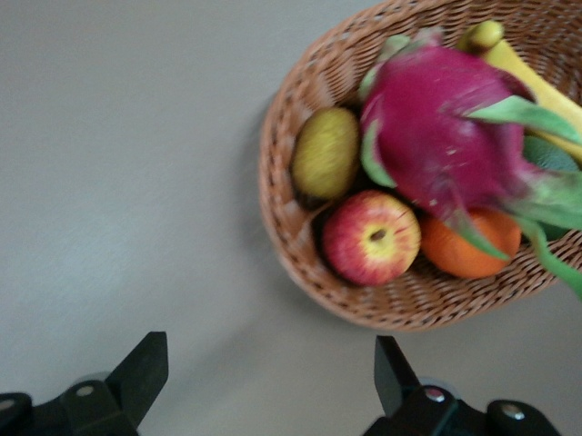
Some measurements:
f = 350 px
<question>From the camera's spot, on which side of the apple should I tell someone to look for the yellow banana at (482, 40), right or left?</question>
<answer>right</answer>
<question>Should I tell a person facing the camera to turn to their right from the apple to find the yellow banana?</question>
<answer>no</answer>
